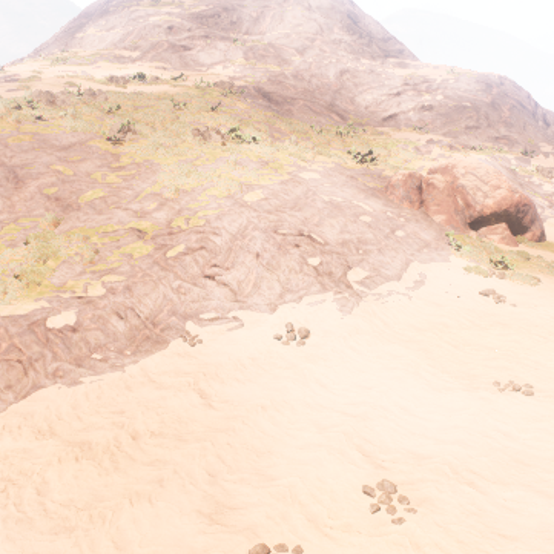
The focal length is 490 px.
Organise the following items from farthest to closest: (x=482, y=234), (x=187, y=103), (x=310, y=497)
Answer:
(x=187, y=103) > (x=482, y=234) > (x=310, y=497)

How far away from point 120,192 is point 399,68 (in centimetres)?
3705

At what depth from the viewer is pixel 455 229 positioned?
52.4ft

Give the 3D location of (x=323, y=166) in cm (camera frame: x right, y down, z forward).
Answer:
(156, -382, 1683)

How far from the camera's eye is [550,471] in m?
5.98

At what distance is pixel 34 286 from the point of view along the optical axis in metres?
9.50

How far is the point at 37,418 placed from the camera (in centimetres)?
734

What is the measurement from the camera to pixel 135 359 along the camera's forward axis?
8913mm

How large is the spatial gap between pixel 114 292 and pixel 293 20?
137ft

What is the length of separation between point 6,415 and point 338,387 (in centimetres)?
523

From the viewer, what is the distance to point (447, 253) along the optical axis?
1432cm

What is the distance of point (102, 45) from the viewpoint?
38.4 meters

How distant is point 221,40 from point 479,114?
20.3m

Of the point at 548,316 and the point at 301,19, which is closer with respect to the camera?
the point at 548,316

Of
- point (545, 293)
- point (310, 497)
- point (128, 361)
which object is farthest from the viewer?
point (545, 293)

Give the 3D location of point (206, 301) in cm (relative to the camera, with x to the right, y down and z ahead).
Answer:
(-154, 51, 1057)

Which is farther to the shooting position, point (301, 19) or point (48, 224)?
point (301, 19)

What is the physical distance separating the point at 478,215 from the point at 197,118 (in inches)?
433

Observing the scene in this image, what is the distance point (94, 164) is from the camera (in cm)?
1370

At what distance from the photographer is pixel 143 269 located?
10.5 metres

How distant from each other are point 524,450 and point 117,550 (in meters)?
5.01

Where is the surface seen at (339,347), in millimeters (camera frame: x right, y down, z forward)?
(1203, 1346, 9579)

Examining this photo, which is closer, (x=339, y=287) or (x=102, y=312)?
(x=102, y=312)
